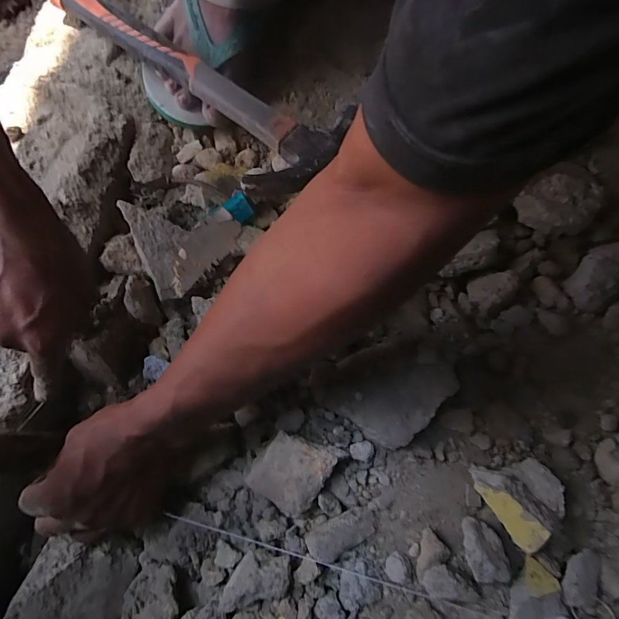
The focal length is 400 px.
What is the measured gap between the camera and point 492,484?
29.1cm

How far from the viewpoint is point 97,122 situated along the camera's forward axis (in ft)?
1.224

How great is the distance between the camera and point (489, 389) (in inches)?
13.32

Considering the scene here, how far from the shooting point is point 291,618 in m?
0.295

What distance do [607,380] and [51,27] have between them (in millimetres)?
621

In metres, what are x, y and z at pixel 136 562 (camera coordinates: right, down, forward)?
(-0.145, 0.213, 0.333)

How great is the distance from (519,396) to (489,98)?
0.283 meters

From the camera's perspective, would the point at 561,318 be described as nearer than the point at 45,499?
No

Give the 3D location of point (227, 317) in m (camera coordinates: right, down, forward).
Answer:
(-0.049, 0.005, 0.234)

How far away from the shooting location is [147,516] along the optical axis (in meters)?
0.317

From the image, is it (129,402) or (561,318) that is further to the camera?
(561,318)

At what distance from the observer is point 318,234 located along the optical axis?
195 mm

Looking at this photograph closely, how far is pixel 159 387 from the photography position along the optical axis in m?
0.263

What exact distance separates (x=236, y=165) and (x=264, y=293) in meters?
0.250

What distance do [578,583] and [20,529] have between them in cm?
44.9

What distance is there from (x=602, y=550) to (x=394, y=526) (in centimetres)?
15.4

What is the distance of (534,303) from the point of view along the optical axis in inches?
14.69

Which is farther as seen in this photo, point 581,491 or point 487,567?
point 581,491

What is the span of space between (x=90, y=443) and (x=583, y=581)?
0.363 metres

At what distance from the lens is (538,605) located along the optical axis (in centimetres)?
27.7

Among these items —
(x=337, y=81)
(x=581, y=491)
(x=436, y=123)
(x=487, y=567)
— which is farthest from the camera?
(x=337, y=81)

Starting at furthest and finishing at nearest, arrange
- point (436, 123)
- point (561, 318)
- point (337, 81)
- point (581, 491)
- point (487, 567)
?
point (337, 81) > point (561, 318) > point (581, 491) > point (487, 567) > point (436, 123)

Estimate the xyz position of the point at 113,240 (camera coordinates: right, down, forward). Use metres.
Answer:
(-0.186, -0.065, 0.376)
